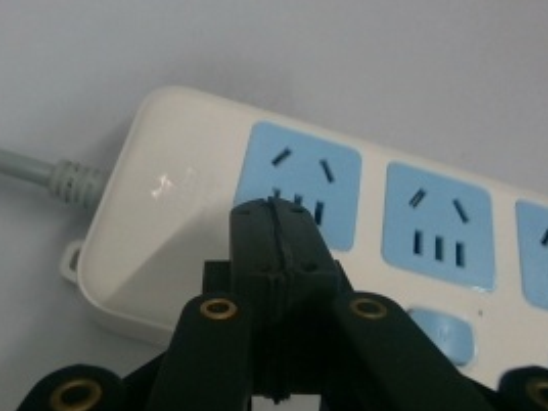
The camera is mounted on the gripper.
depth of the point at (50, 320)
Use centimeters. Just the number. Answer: 12.0
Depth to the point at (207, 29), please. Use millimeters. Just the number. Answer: 184
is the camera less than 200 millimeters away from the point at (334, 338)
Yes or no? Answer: yes
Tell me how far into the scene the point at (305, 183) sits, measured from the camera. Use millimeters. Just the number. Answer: 128
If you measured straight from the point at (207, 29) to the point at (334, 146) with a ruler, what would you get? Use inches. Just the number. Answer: 3.4
